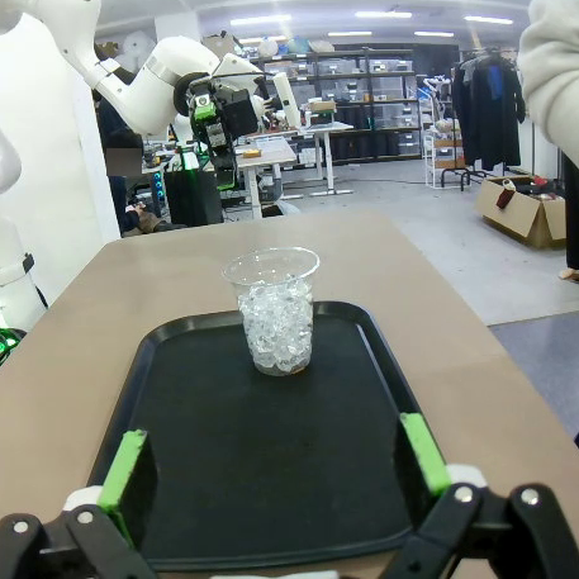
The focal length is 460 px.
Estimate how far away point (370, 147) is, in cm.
566.3
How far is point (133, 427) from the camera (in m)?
0.384
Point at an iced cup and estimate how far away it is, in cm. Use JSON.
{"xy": [274, 311], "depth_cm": 38.5}
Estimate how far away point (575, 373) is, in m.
1.542
